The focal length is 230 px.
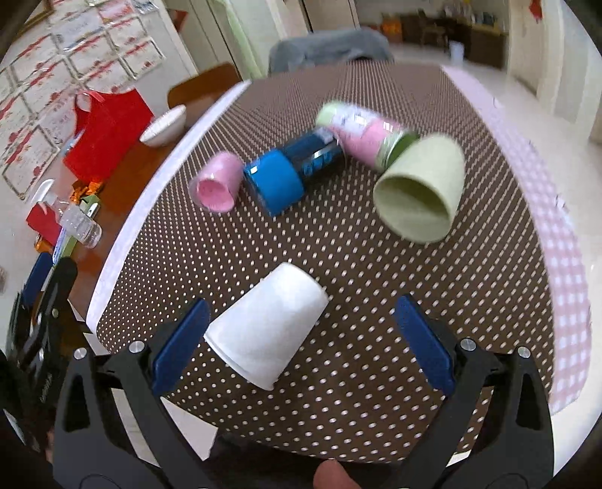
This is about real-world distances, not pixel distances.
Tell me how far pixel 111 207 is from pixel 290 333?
0.596m

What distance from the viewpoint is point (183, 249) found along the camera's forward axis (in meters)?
0.296

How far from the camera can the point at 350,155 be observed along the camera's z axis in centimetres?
27.9

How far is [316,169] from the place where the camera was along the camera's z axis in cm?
24.9

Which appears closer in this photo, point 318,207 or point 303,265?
point 303,265

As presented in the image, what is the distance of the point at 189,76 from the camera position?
115.6cm

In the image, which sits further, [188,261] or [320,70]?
[320,70]

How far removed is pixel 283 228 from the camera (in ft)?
0.876

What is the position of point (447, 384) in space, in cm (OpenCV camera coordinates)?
(4.9, 5.1, 5.4)

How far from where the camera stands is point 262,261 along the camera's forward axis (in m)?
0.247

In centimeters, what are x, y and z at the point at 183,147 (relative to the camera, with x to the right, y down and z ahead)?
(-28.6, -20.7, 48.5)

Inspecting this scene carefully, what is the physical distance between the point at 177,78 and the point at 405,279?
1.605 metres

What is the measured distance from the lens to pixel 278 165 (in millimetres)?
236

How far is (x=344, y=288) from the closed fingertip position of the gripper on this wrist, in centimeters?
9.1

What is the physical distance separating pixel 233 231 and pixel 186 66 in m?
1.534

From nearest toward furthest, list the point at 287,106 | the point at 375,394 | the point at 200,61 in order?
the point at 375,394 → the point at 287,106 → the point at 200,61

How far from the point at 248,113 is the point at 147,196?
297 millimetres

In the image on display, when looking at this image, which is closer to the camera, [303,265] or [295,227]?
[303,265]

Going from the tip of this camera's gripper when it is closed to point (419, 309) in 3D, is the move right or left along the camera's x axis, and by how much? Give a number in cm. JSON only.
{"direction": "right", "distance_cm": 5.1}

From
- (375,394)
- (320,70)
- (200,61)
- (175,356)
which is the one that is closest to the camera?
(175,356)

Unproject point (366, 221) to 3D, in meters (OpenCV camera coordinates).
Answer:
(0.069, -0.012, 0.244)

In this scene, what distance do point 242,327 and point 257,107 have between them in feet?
1.661

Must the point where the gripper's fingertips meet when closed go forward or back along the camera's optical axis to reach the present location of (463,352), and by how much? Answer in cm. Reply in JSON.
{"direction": "back", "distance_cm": 7.1}

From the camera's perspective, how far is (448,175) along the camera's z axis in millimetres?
166

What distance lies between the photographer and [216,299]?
0.767ft

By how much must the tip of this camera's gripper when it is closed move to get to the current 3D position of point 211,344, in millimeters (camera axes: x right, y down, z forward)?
(-63, 40, 8)

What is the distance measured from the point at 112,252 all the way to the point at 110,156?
55.3cm
